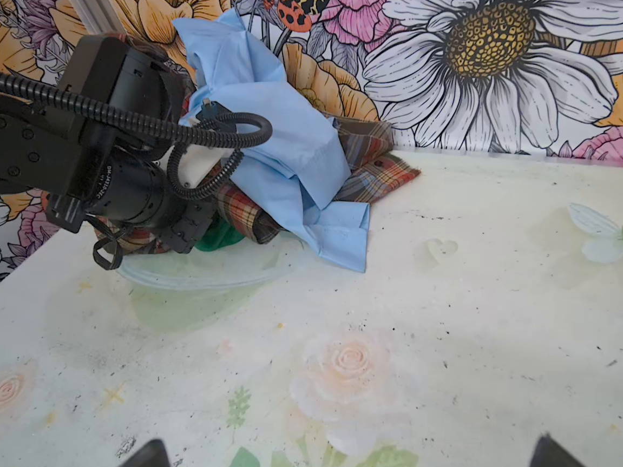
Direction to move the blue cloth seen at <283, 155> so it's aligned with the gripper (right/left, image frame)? right
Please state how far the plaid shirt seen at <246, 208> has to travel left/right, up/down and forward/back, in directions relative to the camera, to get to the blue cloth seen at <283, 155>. 0.04 m to the right, 0.06 m up, 0.01 m forward
